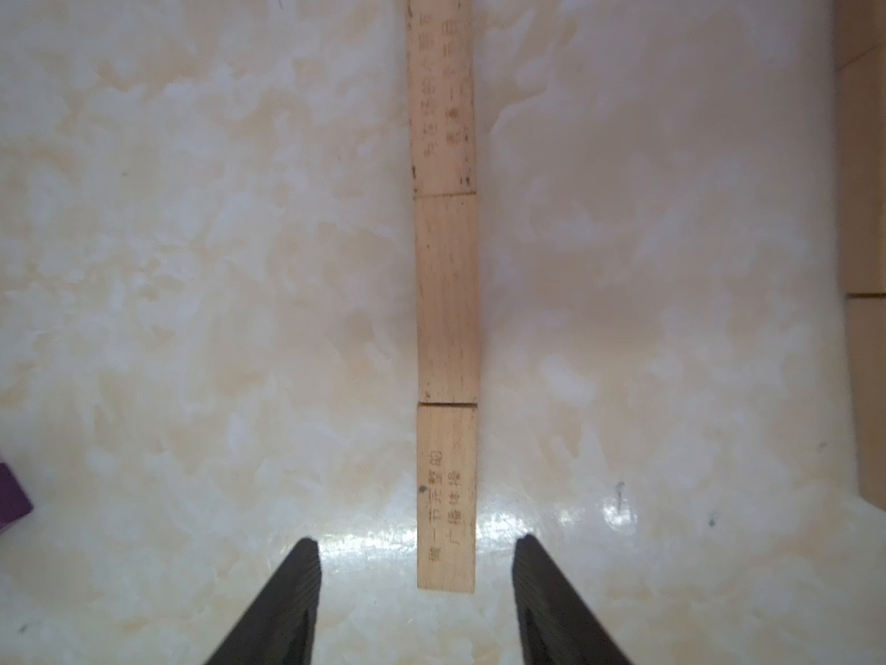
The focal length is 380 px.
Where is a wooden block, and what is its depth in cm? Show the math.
Pixel: (446, 422)
Edges: (444, 591), (447, 406)
Span in pixels = √((447 − 444)² + (591 − 406)²) = 185 px
Physical span ≈ 7.5 cm
Distance from the camera = focal length × physical span ÷ span in pixels = 380 × 7.5 ÷ 185 = 15.4 cm
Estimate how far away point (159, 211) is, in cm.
17.6
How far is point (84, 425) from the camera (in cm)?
19.3
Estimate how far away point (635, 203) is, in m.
0.150
